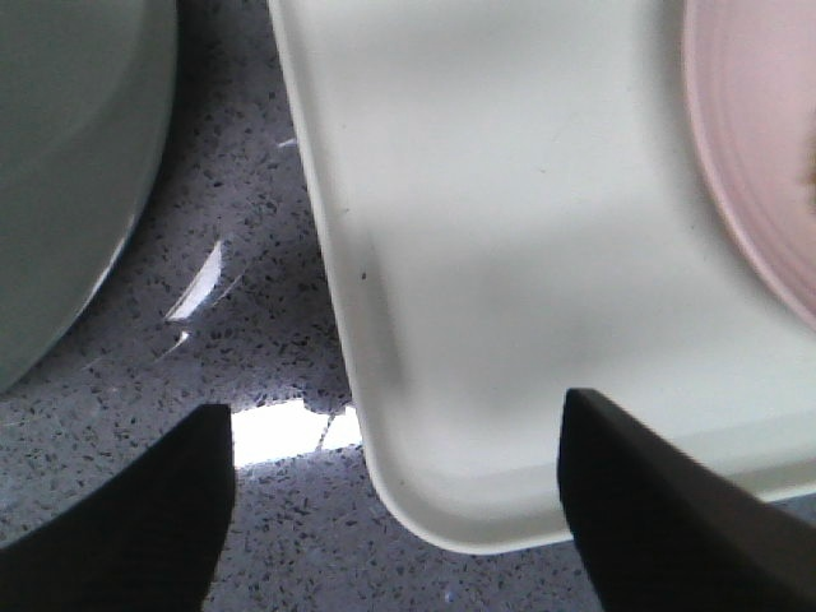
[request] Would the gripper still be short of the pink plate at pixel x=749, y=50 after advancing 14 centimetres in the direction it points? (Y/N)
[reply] N
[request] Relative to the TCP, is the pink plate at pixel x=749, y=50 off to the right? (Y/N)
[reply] Y
